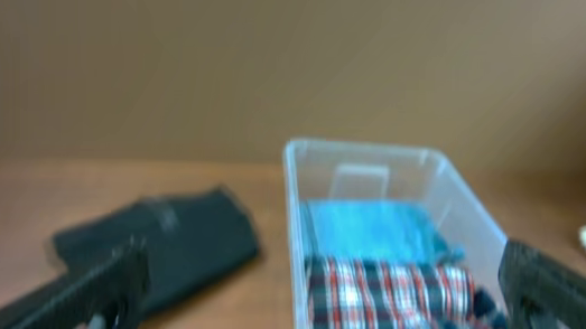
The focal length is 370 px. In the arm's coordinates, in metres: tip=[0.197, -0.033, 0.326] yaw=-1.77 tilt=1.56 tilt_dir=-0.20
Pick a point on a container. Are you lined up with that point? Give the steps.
Container: at (293, 184)
Spot straight below the gripper: below the image
Error right in the image: about -0.010 m
Error up in the image: about 0.327 m
Image right, in the arm's axes = (cos(yaw), sin(yaw)) = (cos(-1.77), sin(-1.77)) = (-0.198, -0.980)
Image up, in the arm's axes = (-sin(yaw), cos(yaw)) = (0.980, -0.198)
Move = error right * image right + error up * image up = -0.010 * (-0.198, -0.980) + 0.327 * (0.980, -0.198) = (0.322, -0.055) m
New position = tip + move = (0.197, -0.033) + (0.322, -0.055) = (0.519, -0.088) m
Distance to move = sqrt(0.322^2 + (-0.055)^2) = 0.327 m
Lined up (within 0.02 m)? 0.327 >= 0.02, so no
